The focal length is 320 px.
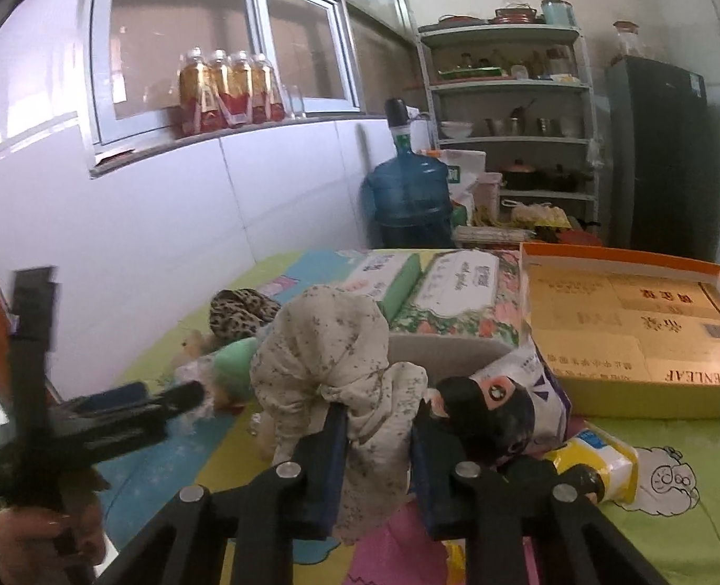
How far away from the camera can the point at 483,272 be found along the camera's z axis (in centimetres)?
23.6

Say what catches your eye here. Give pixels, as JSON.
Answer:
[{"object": "blue water jug", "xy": [409, 189]}, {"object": "big orange-rimmed shallow cardboard box", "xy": [661, 325]}, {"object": "dark fridge", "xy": [661, 152]}]

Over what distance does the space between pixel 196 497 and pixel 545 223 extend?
146.6cm

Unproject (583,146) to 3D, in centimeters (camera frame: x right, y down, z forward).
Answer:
(142.2, -100.4, 156.8)

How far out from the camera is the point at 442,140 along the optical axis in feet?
5.774

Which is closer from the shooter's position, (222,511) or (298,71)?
(222,511)

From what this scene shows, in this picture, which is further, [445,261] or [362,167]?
[362,167]

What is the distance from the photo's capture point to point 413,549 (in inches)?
4.75

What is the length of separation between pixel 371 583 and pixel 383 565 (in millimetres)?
12

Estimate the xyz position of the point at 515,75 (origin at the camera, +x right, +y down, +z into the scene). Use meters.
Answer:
(0.937, -1.410, 1.523)

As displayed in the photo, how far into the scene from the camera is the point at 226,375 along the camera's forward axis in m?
0.236

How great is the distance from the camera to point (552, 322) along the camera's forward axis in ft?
0.810

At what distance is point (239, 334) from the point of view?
0.280 metres

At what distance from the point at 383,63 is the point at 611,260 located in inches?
73.85

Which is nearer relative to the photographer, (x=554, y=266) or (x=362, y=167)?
(x=554, y=266)

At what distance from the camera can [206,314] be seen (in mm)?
438

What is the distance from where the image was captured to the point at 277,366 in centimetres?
11.1

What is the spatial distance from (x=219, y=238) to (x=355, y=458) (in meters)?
0.530
